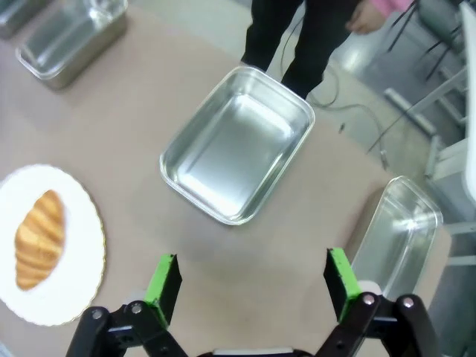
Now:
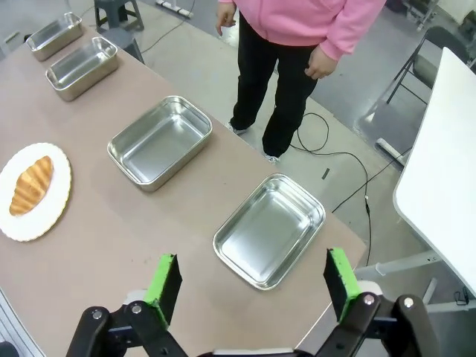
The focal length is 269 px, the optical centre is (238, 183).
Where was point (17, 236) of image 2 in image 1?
[42, 321]
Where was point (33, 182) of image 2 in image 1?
[43, 241]
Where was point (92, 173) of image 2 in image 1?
[131, 204]
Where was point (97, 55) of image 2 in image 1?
[89, 15]
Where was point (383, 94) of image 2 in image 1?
[383, 41]
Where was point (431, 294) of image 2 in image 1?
hidden
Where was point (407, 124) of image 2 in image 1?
[411, 73]
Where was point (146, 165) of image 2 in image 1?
[216, 180]
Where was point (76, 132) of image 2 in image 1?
[85, 137]
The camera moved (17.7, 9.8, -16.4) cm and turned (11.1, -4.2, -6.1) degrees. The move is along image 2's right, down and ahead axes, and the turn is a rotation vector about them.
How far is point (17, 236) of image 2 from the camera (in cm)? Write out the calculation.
Same point in image 1: (42, 321)
Lens distortion: too large to triangulate
Depth by eye ~ 40.3 cm
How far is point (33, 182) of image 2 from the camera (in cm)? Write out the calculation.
Same point in image 1: (43, 241)
Lens distortion: too large to triangulate
Depth by eye ~ 42.5 cm
